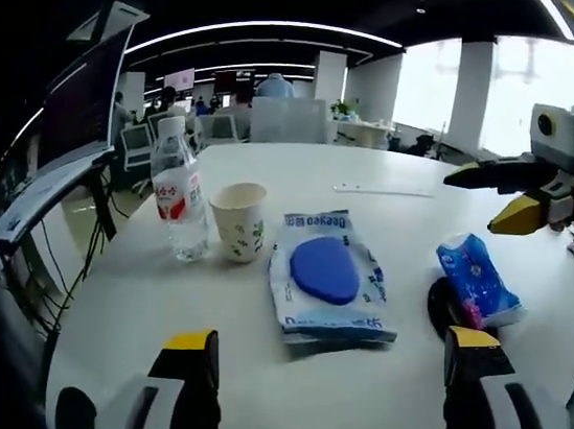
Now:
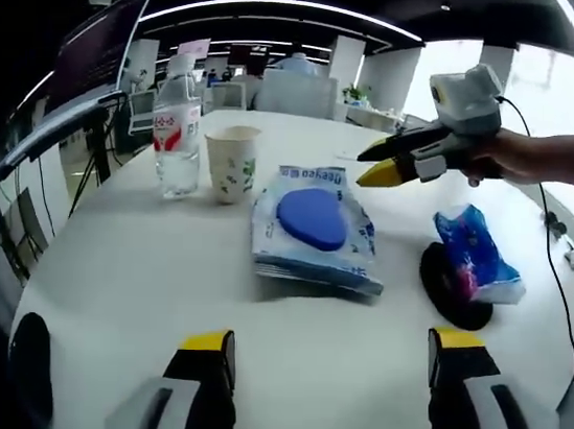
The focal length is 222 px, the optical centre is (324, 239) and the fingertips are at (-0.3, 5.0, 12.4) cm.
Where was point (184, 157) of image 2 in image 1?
[191, 223]
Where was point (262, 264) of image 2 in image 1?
[289, 334]
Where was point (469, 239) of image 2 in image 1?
[473, 270]
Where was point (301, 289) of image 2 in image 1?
[323, 347]
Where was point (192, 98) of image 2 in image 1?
[190, 164]
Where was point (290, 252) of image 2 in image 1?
[310, 314]
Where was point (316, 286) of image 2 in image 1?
[336, 343]
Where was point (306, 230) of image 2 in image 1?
[322, 286]
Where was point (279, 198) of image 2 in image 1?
[290, 253]
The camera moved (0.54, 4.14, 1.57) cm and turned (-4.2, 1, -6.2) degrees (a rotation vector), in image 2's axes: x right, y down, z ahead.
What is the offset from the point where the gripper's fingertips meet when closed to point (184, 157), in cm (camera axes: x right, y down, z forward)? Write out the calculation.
Match in image 1: (191, 223)
Lens distortion: too large to triangulate
Depth: about 19.9 cm
Right of the camera: about -15.6 cm
Down from the camera: about -9.2 cm
Offset = (right, down, depth) - fingertips = (-15.6, -9.2, 19.9) - (-0.3, 5.0, 12.4) = (-15.3, -14.2, 7.5) cm
If I closed now, would that point be between the fingertips? no
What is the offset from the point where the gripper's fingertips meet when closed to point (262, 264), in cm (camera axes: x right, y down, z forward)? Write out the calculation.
Match in image 1: (289, 334)
Lens distortion: too large to triangulate
Depth: about 14.8 cm
Right of the camera: about -4.3 cm
Down from the camera: about 1.7 cm
Offset = (right, down, depth) - fingertips = (-4.3, 1.7, 14.8) - (-0.3, 5.0, 12.4) = (-4.0, -3.3, 2.4) cm
If I closed now, would that point be between the fingertips? no
